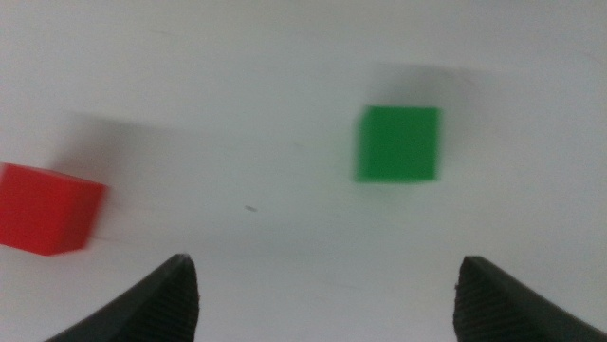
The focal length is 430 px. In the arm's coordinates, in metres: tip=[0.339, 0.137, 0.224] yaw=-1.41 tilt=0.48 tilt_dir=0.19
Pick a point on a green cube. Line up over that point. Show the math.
Green cube: at (398, 142)
Where the gripper would land: (315, 247)
Error right in the picture: about 0.055 m
Error up in the picture: about 0.073 m
Picture right, in the arm's axes = (cos(yaw), sin(yaw)) = (cos(-1.41), sin(-1.41)) = (0.160, -0.987)
Picture up, in the arm's axes = (-sin(yaw), cos(yaw)) = (0.987, 0.160)
Move = error right * picture right + error up * picture up = 0.055 * (0.160, -0.987) + 0.073 * (0.987, 0.160) = (0.081, -0.043) m
Target = tip + move = (0.339, 0.137) + (0.081, -0.043) = (0.420, 0.094) m
Distance to move = sqrt(0.081^2 + (-0.043)^2) = 0.092 m
Lined up to begin with (within 0.02 m)? 0.092 >= 0.02, so no
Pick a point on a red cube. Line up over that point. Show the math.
Red cube: at (47, 209)
Where the gripper would land: (315, 247)
Error right in the picture: about -0.168 m
Error up in the picture: about 0.024 m
Picture right, in the arm's axes = (cos(yaw), sin(yaw)) = (cos(-1.41), sin(-1.41)) = (0.160, -0.987)
Picture up, in the arm's axes = (-sin(yaw), cos(yaw)) = (0.987, 0.160)
Move = error right * picture right + error up * picture up = -0.168 * (0.160, -0.987) + 0.024 * (0.987, 0.160) = (-0.003, 0.170) m
Target = tip + move = (0.339, 0.137) + (-0.003, 0.170) = (0.336, 0.307) m
Distance to move = sqrt((-0.003)^2 + 0.170^2) = 0.170 m
Lined up to begin with (within 0.02 m)? 0.170 >= 0.02, so no
